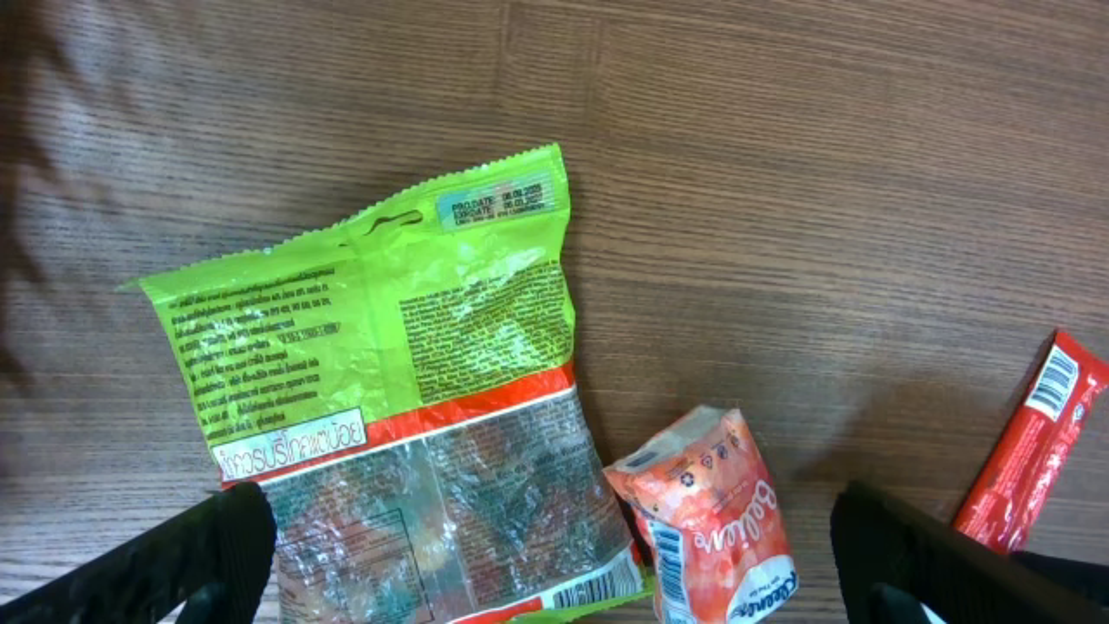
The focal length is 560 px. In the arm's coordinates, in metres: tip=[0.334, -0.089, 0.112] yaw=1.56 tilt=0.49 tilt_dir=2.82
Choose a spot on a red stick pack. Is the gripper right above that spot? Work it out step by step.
Red stick pack: pixel (1011, 491)
Where the gripper would land: (507, 415)
Offset right in the image ~ 0.232 m
Offset up in the image ~ -0.043 m
Image right, in the arm's axes = (cos(yaw), sin(yaw)) = (cos(1.56), sin(1.56)) = (0.011, 1.000)
Image up, in the arm's axes = (-sin(yaw), cos(yaw)) = (-1.000, 0.011)
Move = offset right * image right + offset up * image up = 0.232 * (0.011, 1.000) + (-0.043) * (-1.000, 0.011) = (0.046, 0.232) m
Target = tip + move = (0.334, -0.089) + (0.046, 0.232) = (0.380, 0.143) m
Length of the move = sqrt(0.046**2 + 0.232**2) = 0.237 m
Lined up (within 0.02 m)? 0.237 >= 0.02, so no
